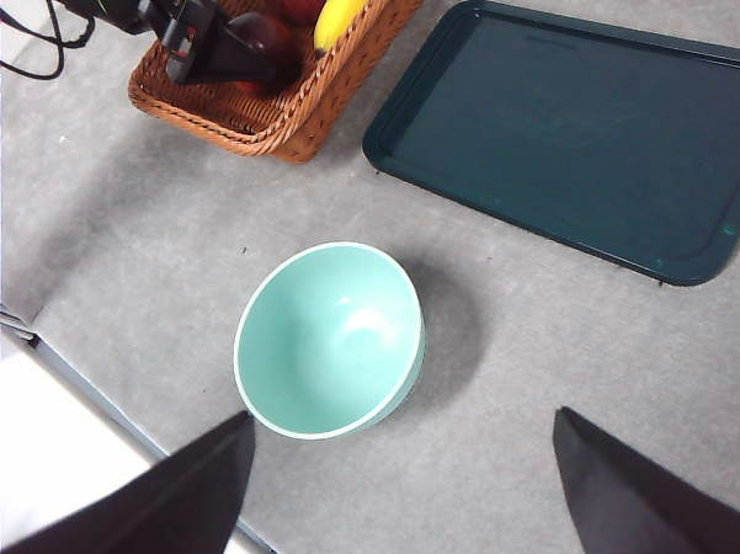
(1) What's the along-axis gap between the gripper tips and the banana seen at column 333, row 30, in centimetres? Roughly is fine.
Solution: About 36 cm along the axis.
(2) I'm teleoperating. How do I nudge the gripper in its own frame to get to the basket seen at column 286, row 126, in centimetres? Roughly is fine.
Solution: Measured from the fingertips in the end effector's frame, the basket seen at column 286, row 126 lies 8 cm left, 4 cm up and 30 cm forward.
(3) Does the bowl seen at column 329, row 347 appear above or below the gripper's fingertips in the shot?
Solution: The bowl seen at column 329, row 347 appears above the gripper's fingertips in the shot.
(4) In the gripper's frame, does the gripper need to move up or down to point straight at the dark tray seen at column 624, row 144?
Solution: In the gripper frame, pointing straight at the dark tray seen at column 624, row 144 requires the gripper to move up.
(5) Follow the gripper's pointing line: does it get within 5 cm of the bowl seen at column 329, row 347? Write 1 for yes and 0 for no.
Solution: 0
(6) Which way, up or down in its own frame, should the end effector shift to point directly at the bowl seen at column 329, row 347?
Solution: To aim directly at the bowl seen at column 329, row 347, the end effector must shift, in its own frame, down.
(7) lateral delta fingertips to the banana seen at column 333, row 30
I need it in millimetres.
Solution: About 54 mm left.
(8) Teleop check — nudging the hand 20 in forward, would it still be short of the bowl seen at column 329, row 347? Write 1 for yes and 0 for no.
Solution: 0
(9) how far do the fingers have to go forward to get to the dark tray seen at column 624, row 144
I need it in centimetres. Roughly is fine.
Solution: 26 cm forward.
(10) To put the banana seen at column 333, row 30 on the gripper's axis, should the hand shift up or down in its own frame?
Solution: For pointing at the banana seen at column 333, row 30, the required vertical shift in the gripper's own frame is up.
